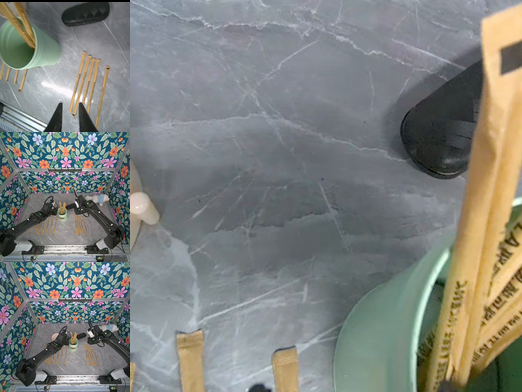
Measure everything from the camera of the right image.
Is the separation between the surface at column 431, row 120 and the camera under 0.6 metres? Write 1 for yes and 0 for no. -> 1
Not the pixel distance, the real one: how far is the surface at column 431, row 120 from the surface at column 199, row 390 (m)? Roughly is fine. -> 0.21 metres
Which is at a greater distance from the camera, the surface at column 135, row 237 or the surface at column 496, row 43? -> The surface at column 135, row 237
Which of the surface at column 403, row 200 and the surface at column 199, row 390 is the camera farther from? -> The surface at column 403, row 200
The surface at column 204, row 77 — depth (m)? Roughly is fine. -> 0.31 metres
Could you estimate how far the surface at column 284, row 264 is from the camera (m)? Roughly is fine. -> 0.27 metres
how far away is the surface at column 204, row 77 from the surface at column 496, row 43
(Unit: m) Roughly is fine. -> 0.27 metres
